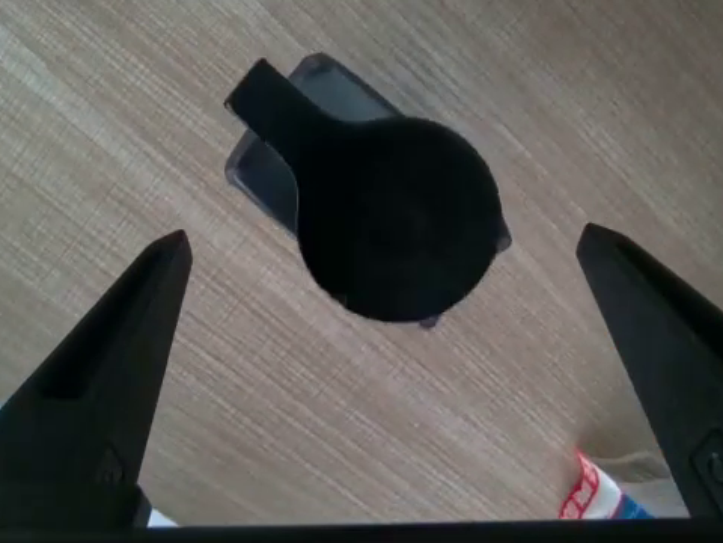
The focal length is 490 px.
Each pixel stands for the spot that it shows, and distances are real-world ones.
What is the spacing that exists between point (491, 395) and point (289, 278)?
0.11m

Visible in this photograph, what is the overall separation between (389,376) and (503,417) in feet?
0.19

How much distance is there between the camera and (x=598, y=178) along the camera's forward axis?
0.21 meters

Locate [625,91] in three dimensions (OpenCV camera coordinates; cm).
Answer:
(10.8, -7.3, 20.2)

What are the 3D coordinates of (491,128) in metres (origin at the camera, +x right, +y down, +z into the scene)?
(0.053, -0.058, 0.200)

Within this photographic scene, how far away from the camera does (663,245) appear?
218 millimetres

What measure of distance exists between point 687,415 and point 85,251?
0.20m

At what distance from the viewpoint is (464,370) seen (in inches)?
8.76

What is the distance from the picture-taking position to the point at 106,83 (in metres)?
0.18

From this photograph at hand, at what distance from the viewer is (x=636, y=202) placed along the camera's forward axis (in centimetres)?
21.3

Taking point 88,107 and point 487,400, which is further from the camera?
point 487,400

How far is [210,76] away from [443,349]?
0.486 ft

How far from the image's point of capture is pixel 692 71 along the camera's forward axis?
0.667ft

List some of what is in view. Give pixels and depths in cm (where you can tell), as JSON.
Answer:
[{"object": "packet", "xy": [598, 490], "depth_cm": 24.8}, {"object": "bottle", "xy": [389, 211]}]

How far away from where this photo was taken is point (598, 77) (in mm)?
200

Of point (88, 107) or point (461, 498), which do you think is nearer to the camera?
point (88, 107)

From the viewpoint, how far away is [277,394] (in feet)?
0.71

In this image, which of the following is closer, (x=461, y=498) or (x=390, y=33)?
(x=390, y=33)
